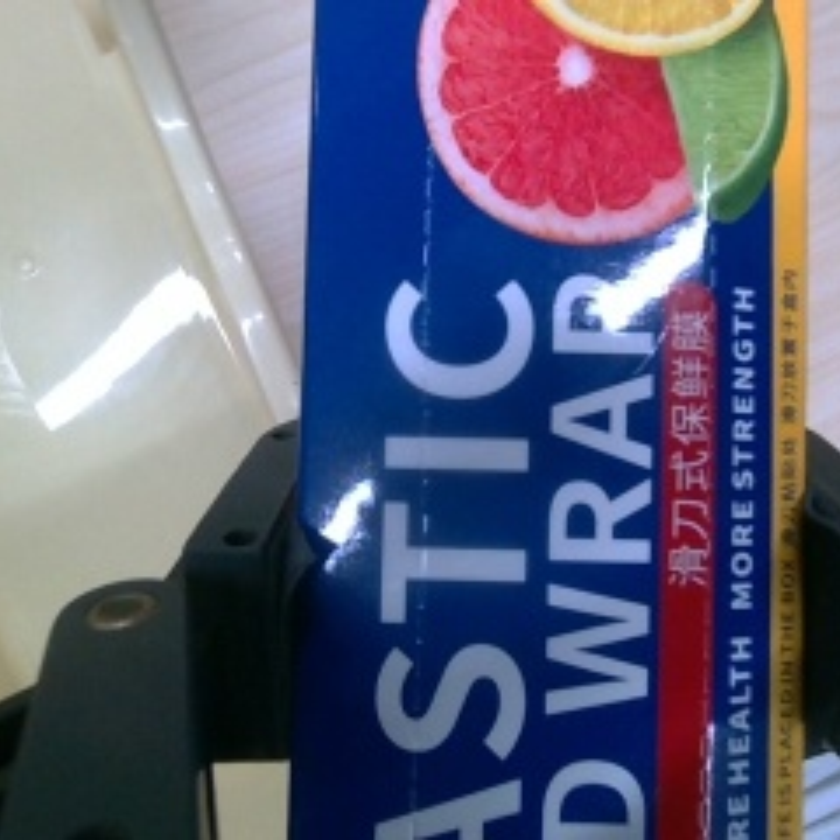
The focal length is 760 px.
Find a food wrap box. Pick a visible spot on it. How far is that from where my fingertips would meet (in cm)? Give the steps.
Where the fingertips would meet: pixel (520, 470), depth ≈ 11.4 cm
Food wrap box: pixel (554, 425), depth ≈ 7.8 cm
Ahead = object depth − fingertip depth = 7.8 − 11.4 = -3.6 cm
Right of the fingertips ≈ 0.1 cm
Down from the fingertips ≈ -0.7 cm
Total distance = √(ahead² + right² + down²) = √((-3.6)² + 0.1² + (-0.7)²) = 3.7 cm
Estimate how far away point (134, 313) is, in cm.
31.5
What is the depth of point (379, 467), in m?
0.08
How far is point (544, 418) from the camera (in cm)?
7.8
